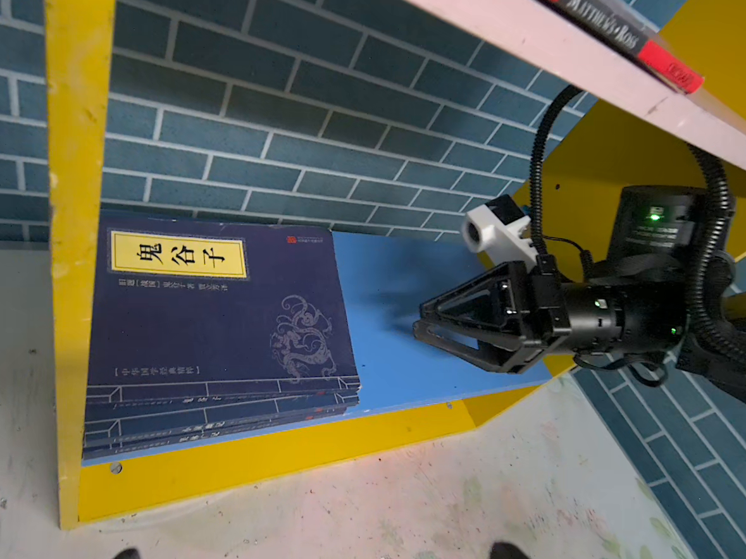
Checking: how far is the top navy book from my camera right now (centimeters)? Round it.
It's about 29 centimetres away.
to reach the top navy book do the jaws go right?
no
